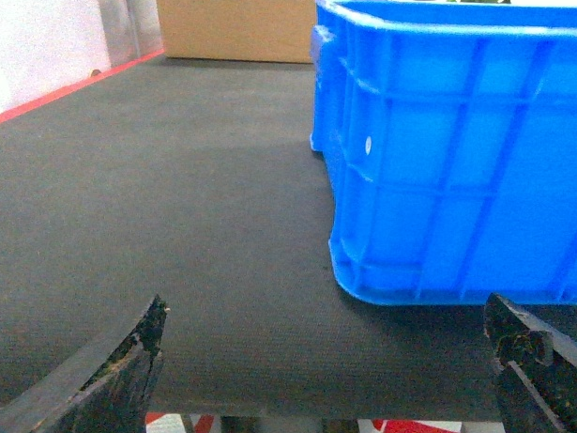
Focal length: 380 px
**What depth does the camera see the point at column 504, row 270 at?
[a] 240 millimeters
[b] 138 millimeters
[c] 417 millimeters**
[a]

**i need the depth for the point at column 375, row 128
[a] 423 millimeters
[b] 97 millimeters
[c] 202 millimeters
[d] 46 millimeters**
[c]

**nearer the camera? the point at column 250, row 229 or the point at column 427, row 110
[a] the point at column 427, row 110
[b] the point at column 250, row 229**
[a]

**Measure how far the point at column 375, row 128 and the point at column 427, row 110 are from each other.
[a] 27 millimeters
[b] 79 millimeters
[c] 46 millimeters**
[a]

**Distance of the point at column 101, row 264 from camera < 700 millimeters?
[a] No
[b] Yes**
[b]

